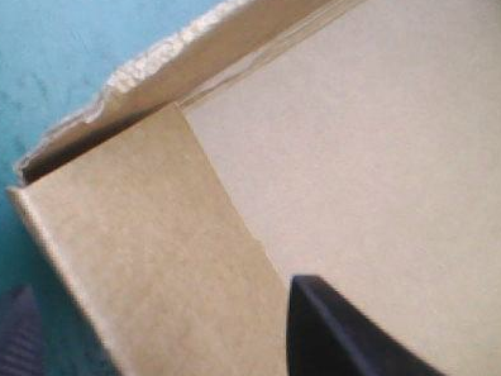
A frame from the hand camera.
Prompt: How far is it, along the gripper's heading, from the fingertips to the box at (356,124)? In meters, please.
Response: ~0.152 m

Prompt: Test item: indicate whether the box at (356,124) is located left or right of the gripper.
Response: right

